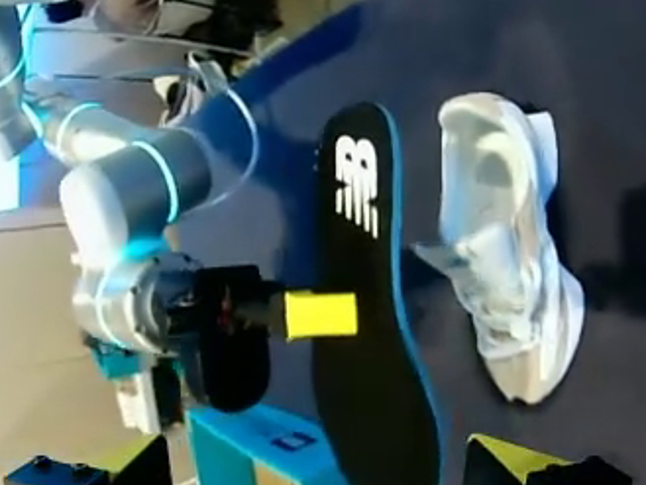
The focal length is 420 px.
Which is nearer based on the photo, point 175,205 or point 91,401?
point 175,205

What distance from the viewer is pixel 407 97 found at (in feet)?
1.594

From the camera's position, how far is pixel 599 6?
0.294m

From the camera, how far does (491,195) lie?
377mm

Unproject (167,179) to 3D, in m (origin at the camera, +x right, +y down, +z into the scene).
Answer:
(-0.158, -0.067, 0.402)

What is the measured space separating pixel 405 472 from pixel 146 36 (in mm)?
2095

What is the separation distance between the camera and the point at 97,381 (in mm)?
2124

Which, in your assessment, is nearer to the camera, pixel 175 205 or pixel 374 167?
pixel 374 167

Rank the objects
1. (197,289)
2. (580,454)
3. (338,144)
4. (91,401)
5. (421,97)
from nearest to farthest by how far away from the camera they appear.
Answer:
(338,144) → (197,289) → (580,454) → (421,97) → (91,401)

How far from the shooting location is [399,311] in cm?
20.7

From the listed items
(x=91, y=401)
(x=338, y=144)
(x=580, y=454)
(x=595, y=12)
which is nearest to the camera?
(x=338, y=144)

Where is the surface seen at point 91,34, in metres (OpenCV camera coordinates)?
(-1.074, -1.012, 1.562)

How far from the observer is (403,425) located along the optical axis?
0.206 m

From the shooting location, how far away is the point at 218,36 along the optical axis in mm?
2063

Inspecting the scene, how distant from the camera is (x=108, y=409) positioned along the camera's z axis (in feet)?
7.143

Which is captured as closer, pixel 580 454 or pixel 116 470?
pixel 116 470

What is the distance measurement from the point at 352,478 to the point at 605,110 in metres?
0.378

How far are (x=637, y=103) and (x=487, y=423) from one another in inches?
14.70

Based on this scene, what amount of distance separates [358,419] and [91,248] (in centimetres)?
31.4

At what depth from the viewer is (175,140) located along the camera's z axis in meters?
0.422

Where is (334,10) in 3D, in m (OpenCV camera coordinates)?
(0.054, -1.034, 1.643)

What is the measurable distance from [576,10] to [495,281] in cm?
29.7

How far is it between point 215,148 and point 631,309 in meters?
0.806
